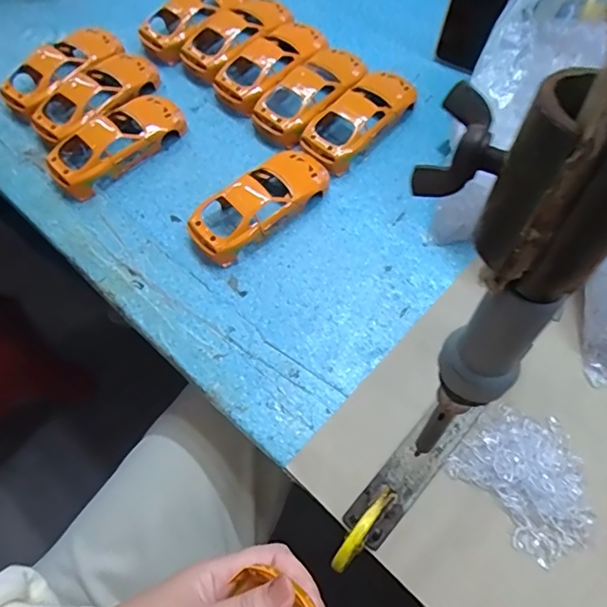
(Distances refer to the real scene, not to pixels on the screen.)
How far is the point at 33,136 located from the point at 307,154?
26.5 centimetres

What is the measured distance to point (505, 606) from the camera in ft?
0.995

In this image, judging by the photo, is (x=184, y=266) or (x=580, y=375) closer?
(x=580, y=375)

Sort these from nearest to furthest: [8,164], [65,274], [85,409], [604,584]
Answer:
[604,584] < [8,164] < [85,409] < [65,274]

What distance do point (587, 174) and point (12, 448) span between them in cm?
124.1

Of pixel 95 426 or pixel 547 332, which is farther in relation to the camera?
pixel 95 426

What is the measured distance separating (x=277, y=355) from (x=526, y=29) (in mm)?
314

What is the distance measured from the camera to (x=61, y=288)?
1246mm

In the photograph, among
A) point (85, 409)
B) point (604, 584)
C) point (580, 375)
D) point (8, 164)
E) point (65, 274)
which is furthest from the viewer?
point (65, 274)

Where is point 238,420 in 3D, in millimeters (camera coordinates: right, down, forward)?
(-47, 84, 357)

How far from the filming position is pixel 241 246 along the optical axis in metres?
0.406

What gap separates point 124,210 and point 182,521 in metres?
0.271

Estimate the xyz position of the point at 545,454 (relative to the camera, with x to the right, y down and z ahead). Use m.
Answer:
(0.162, 0.101, 0.332)

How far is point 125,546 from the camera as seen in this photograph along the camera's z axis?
1.354 feet

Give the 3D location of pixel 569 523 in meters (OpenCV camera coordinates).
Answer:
(0.170, 0.141, 0.318)

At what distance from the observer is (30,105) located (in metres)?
0.469

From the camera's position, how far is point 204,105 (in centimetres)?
50.1

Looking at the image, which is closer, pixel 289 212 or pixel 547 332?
pixel 547 332

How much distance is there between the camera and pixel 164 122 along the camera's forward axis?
1.529 ft

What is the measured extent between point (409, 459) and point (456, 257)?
17.2cm

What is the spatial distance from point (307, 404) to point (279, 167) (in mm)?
206

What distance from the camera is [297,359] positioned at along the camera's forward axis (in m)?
0.376

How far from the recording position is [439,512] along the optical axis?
12.93 inches
